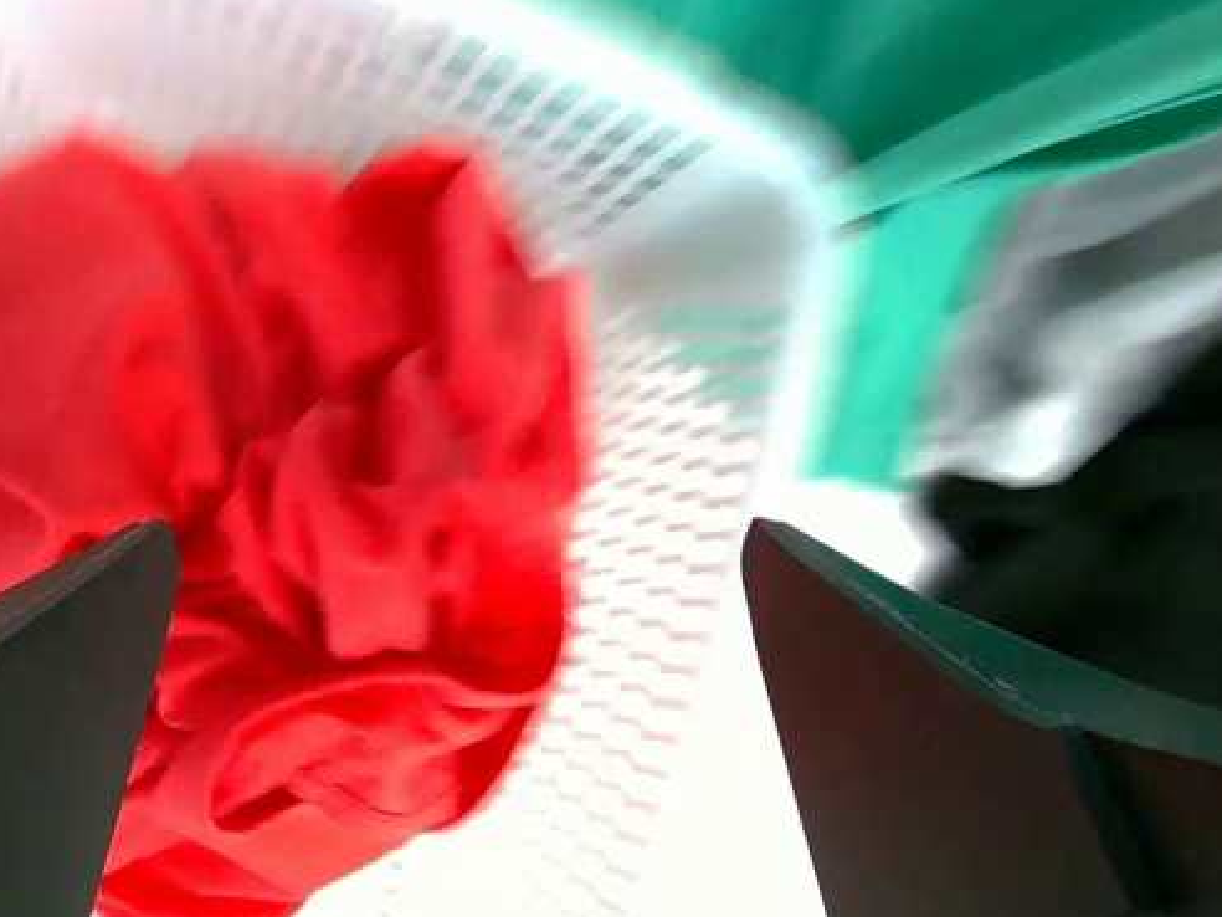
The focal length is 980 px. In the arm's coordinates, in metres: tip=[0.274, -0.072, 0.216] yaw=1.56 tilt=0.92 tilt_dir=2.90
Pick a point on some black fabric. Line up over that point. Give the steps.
Black fabric: pixel (1116, 567)
Spot straight below the gripper: (384, 510)
Error right in the picture ~ 0.339 m
Error up in the picture ~ -0.043 m
Picture right, in the arm's axes = (cos(yaw), sin(yaw)) = (cos(1.56), sin(1.56)) = (0.011, 1.000)
Picture up, in the arm's axes = (-sin(yaw), cos(yaw)) = (-1.000, 0.011)
Move = error right * picture right + error up * picture up = 0.339 * (0.011, 1.000) + (-0.043) * (-1.000, 0.011) = (0.047, 0.339) m
Target = tip + move = (0.274, -0.072) + (0.047, 0.339) = (0.321, 0.267) m
Length of the move = sqrt(0.047**2 + 0.339**2) = 0.342 m
Lined up before moving (within 0.02 m)? 0.342 >= 0.02, so no
